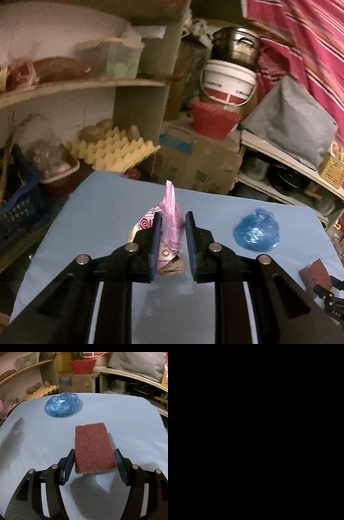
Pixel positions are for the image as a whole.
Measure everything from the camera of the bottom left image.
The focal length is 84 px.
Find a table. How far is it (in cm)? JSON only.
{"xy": [128, 414], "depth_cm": 23.0}
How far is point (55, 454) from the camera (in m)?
0.153
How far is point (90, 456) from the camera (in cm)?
10.1
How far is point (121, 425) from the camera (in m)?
0.200
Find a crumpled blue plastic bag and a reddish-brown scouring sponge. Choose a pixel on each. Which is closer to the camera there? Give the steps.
Crumpled blue plastic bag: pixel (63, 406), depth ~ 21.4 cm
Reddish-brown scouring sponge: pixel (93, 444), depth ~ 11.2 cm
Depths: 11.2 < 21.4
Closer to the camera: reddish-brown scouring sponge
